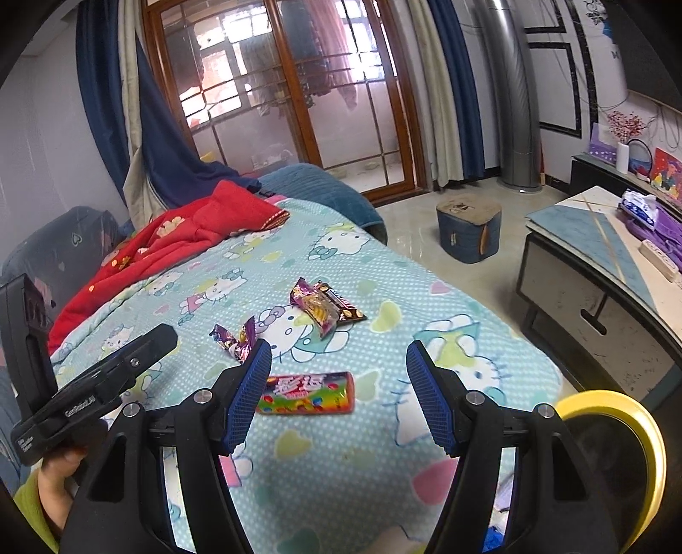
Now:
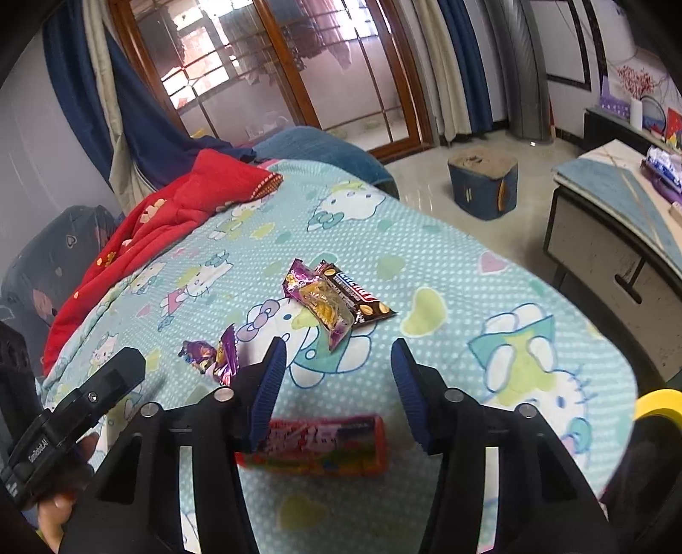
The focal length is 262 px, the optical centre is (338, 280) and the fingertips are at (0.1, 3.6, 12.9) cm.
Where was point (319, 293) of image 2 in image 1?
[316, 300]
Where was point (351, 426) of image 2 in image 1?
[333, 376]
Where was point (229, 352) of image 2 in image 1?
[249, 335]
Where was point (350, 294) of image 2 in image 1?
[337, 303]
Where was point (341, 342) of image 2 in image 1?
[329, 332]
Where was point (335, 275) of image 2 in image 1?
[328, 291]
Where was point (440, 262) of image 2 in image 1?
[402, 286]
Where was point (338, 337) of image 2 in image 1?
[327, 327]
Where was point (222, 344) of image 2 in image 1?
[244, 329]
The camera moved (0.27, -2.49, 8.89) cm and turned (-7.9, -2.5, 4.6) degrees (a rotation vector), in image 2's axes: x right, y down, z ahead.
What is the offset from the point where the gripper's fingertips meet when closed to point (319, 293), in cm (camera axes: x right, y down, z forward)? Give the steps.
Match in image 1: (316, 300)
Lens distortion: small
Without the rotation = (316, 300) rotated by (7.9, 2.5, -4.6) degrees = (328, 265)
Shift in y = 265 - 293 = -28 px
Pixels from centre = 265 - 280 = -15 px
Depth = (focal length × move down - pixels from centre × move ahead) / shift = (262 × (-2.49) - (-15) × 8.89) / (-28) = (-652.38 - (-133.35)) / (-28) = -519.03 / (-28) = 18.5 cm
Right of the camera = (x - centre x) × depth / focal length = (319 - 338) × 18.5 / 262 = -1.3 cm
Down from the camera = (y - centre y) × depth / focal length = (293 - 280) × 18.5 / 262 = 0.9 cm
From the fingertips = (right, down, depth) - fingertips = (-1.3, 0.9, 18.5) - (0.1, 3.6, 12.9) = (-1.4, -2.7, 5.6) cm
Between the fingers? no
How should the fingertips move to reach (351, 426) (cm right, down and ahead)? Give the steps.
Match in image 1: (333, 376)
Lens distortion: too large to triangulate
Depth by eye ≈ 11.3 cm
Right of the camera ≈ 0.6 cm
Down from the camera ≈ 7.1 cm
From the fingertips = (right, down, depth) - fingertips = (0.6, 7.1, 11.3) - (0.1, 3.6, 12.9) = (0.5, 3.5, -1.6) cm
Between the fingers? no
